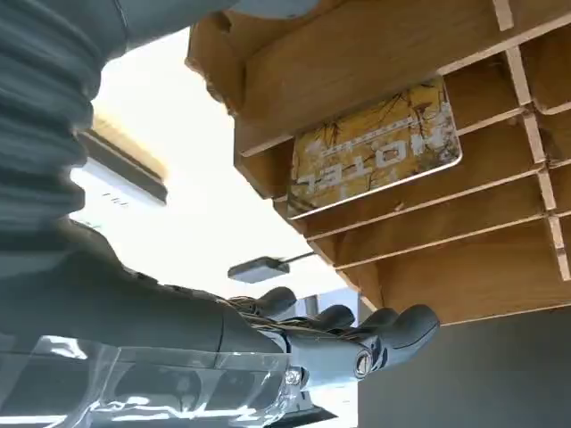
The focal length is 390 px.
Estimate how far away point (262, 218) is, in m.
0.39
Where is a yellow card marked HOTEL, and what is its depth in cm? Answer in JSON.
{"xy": [376, 147], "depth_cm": 11.5}
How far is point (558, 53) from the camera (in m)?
0.13
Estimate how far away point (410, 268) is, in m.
0.23
